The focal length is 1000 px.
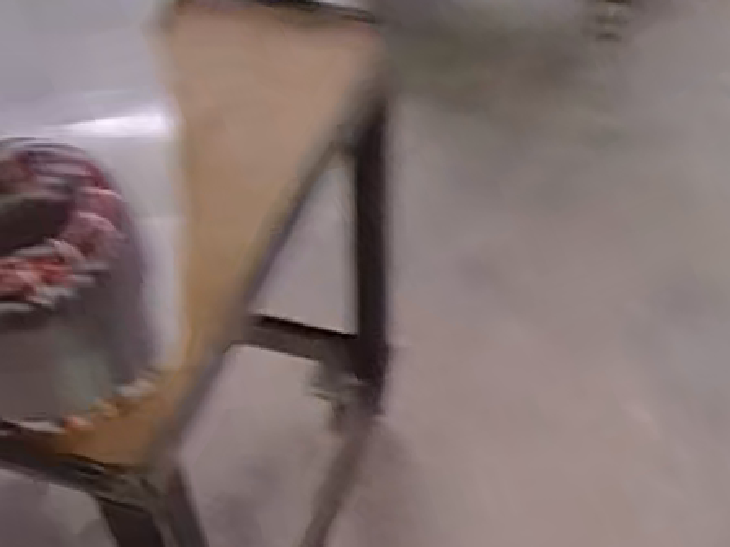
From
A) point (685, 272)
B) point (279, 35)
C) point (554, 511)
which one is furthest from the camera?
point (685, 272)

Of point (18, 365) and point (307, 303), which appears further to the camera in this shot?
point (307, 303)

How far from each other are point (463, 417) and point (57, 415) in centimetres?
117.9

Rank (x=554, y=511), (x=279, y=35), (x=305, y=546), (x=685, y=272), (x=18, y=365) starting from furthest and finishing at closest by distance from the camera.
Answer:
(x=685, y=272) > (x=554, y=511) > (x=305, y=546) > (x=279, y=35) > (x=18, y=365)

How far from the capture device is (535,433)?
186.1cm

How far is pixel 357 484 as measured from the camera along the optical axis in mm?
1788

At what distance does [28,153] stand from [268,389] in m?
0.97

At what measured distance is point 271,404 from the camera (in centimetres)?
166.2

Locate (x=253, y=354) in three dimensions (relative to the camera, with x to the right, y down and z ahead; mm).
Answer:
(-177, 129, 1628)

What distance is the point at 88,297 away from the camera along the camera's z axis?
711 mm

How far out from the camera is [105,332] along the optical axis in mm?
732

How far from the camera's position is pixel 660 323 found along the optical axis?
195.0 cm

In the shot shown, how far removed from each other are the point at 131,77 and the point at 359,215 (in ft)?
1.62

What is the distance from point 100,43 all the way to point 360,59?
0.33 metres

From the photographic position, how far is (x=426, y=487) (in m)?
1.80

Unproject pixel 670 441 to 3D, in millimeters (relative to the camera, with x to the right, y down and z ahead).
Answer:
(577, 320, 1852)

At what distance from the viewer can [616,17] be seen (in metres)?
2.49

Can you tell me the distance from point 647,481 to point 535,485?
0.694ft

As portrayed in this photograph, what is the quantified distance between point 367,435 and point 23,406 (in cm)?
109.9

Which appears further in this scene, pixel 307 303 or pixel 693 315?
pixel 693 315

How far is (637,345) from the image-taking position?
76.45 inches

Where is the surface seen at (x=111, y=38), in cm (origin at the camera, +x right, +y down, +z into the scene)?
(-25.6, -24.0, 104.7)

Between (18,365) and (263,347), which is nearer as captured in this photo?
(18,365)
